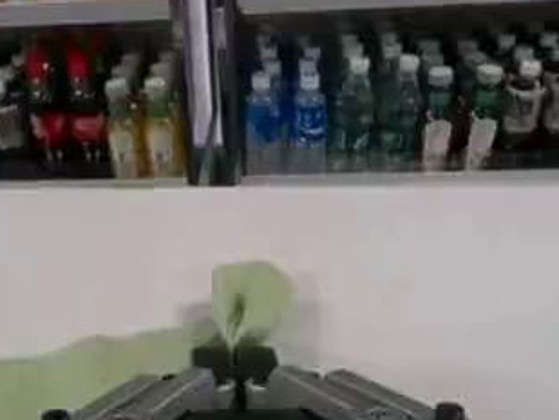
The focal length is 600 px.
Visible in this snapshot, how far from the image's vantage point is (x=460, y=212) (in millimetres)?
296

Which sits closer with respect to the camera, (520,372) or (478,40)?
(520,372)

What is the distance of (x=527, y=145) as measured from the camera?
108.5cm

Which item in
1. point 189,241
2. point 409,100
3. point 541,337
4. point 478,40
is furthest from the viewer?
point 478,40

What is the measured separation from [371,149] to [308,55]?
0.209 metres

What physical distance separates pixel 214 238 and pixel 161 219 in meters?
0.031

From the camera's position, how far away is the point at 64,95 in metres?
1.049

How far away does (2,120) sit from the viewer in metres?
1.036

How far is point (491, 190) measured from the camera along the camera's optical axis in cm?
31.2

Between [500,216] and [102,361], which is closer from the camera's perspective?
[102,361]

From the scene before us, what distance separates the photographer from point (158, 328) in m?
0.228

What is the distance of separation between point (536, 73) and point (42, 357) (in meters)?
0.986

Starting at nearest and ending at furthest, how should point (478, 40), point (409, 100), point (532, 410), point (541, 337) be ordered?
point (532, 410), point (541, 337), point (409, 100), point (478, 40)

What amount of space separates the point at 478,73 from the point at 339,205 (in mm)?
812

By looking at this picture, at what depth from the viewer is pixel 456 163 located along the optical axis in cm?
109.9

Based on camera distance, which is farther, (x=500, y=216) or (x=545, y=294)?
(x=500, y=216)

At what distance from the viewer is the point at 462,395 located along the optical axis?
0.669 ft

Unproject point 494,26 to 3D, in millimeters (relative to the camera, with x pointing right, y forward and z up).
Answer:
(405, 1193, 347)

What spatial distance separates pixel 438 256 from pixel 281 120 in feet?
2.660

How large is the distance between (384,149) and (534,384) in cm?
89.2

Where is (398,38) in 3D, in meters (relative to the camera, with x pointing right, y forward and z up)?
(0.217, 1.144, 0.314)

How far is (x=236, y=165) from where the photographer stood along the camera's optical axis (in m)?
1.083

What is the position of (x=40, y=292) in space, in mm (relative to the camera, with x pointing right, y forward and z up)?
(-101, 244, -35)
